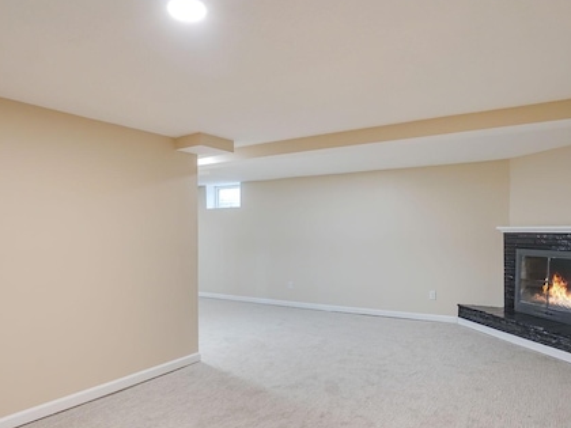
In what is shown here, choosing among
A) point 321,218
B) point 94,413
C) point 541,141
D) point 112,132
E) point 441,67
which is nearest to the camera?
point 441,67

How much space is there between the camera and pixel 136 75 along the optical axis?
99.1 inches

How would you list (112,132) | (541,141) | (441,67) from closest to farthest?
(441,67), (112,132), (541,141)

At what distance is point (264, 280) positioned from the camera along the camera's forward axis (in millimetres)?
7680

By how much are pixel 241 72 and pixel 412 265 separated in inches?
182

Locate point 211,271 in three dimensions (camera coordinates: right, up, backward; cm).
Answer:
(-150, -116, -838)

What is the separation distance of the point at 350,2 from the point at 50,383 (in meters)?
3.25

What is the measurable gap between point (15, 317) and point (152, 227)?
1.37m

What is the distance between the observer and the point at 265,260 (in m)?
7.67

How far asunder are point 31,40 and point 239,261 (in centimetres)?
623

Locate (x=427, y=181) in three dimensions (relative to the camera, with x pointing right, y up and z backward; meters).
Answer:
(2.07, 0.47, -6.19)

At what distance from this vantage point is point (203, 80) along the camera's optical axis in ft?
8.61

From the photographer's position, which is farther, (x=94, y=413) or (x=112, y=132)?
(x=112, y=132)

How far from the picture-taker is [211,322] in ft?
20.0

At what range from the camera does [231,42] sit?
2.10 meters

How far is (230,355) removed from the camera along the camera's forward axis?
4.50 meters

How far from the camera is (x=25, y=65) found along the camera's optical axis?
2.34 meters

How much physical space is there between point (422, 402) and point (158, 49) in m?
3.09

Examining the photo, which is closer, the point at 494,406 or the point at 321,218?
the point at 494,406

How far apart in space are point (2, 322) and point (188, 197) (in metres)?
1.99

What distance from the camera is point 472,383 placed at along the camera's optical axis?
3646 millimetres

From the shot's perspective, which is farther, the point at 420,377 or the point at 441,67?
the point at 420,377

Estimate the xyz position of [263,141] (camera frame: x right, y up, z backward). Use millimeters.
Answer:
(-242, 759, -4478)
